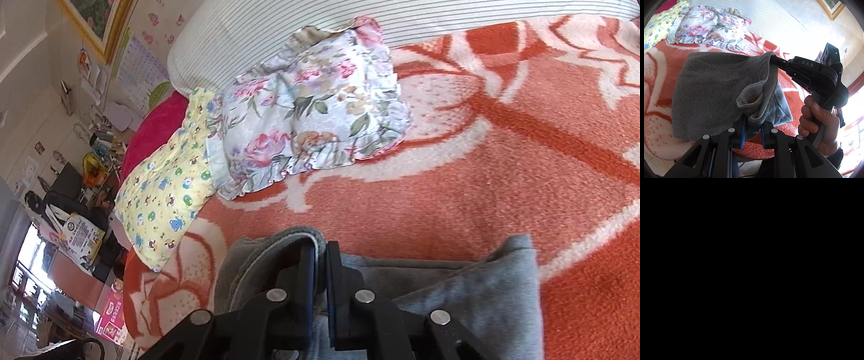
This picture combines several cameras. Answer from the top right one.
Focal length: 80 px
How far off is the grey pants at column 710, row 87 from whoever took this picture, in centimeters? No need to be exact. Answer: around 14 centimeters
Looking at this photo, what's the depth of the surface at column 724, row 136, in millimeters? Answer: around 67 millimeters
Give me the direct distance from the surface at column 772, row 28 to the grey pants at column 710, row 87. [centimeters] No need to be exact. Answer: around 60 centimeters
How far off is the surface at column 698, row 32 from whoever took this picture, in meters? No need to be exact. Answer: around 0.27 meters
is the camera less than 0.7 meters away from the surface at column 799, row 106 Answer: yes
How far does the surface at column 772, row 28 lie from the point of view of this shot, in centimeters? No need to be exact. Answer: around 47 centimeters
